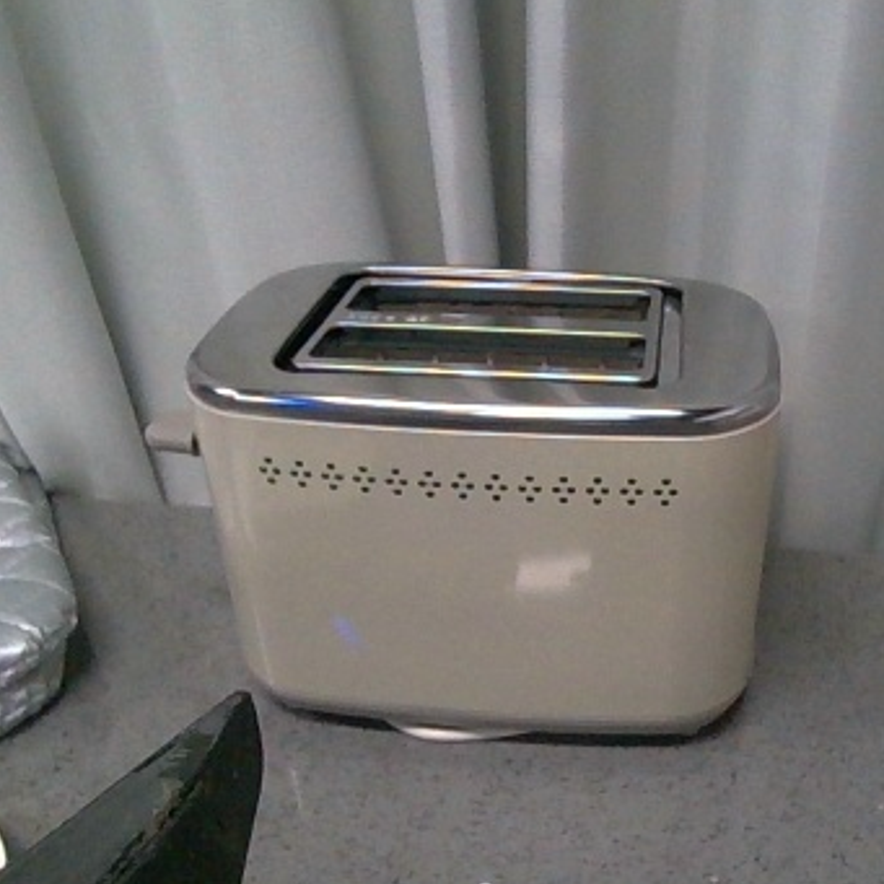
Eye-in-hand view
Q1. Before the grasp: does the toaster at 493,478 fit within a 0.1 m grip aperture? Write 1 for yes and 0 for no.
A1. 0

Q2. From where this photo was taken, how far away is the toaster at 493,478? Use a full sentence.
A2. Measured from the camera, the toaster at 493,478 is 16.1 in away.

